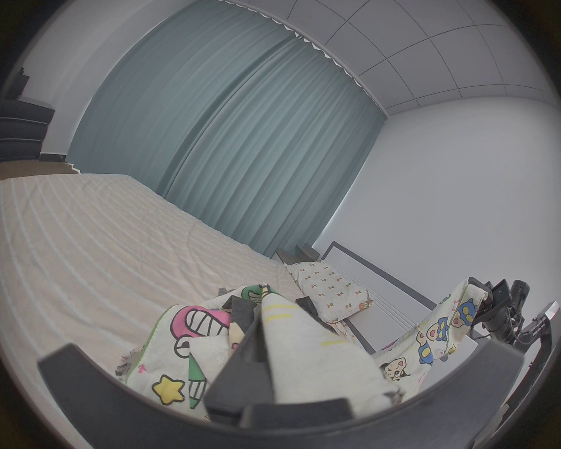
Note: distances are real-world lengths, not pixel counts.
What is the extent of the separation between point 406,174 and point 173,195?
220.3 centimetres

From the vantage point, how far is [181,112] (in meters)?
1.076

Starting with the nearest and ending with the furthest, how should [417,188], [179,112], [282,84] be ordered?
[417,188] < [179,112] < [282,84]

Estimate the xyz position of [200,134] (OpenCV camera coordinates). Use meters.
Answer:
(-0.736, -0.829, 1.183)

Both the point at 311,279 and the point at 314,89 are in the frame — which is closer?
the point at 311,279

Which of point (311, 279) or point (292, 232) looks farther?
point (292, 232)

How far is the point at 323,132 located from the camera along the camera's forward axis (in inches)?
59.27

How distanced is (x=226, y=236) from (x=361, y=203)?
4.524ft

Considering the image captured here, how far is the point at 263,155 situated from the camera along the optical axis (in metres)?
1.403

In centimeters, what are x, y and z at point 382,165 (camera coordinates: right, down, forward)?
(116.0, -65.9, 142.7)

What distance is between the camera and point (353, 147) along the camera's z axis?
165.4 centimetres

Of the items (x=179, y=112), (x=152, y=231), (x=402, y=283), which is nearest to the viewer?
(x=152, y=231)

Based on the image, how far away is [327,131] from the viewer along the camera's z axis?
4.978 ft

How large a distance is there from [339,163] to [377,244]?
105.0 centimetres

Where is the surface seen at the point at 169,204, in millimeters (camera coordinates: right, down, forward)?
(-856, -152, 1013)

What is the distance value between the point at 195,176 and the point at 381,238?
171.0cm

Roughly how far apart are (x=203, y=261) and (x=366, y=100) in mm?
2604

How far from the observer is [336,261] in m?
1.341

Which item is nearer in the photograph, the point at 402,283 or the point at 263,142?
the point at 402,283

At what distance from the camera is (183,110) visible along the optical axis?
1076 mm

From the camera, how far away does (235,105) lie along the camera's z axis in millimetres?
1199

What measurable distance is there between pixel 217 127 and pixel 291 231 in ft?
4.402

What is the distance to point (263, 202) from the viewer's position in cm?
151.6
